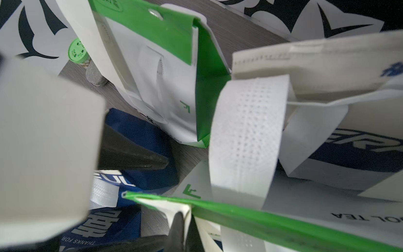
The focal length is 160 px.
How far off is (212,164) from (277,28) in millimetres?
405

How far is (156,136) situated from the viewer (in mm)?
299

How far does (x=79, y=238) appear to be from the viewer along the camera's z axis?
0.255 m

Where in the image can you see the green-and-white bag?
(292, 230)

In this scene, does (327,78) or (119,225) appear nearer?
(327,78)

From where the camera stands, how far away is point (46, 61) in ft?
1.613

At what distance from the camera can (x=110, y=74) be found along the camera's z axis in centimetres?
21.6

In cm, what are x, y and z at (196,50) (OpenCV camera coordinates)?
(-0.4, -5.1, 11.9)

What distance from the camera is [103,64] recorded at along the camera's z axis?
208mm

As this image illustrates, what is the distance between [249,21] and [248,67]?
37.0 centimetres

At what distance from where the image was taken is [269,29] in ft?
1.261

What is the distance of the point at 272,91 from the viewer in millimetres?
70

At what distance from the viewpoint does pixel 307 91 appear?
91 mm

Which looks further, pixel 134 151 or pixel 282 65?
pixel 134 151

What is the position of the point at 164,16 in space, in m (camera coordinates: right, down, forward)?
(-0.026, -0.070, 0.111)

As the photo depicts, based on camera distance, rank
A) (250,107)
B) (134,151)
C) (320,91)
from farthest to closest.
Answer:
(134,151), (320,91), (250,107)

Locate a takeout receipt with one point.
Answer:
(176, 207)

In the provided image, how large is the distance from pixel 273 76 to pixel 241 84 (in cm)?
1.9

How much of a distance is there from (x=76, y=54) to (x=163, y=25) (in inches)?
16.85
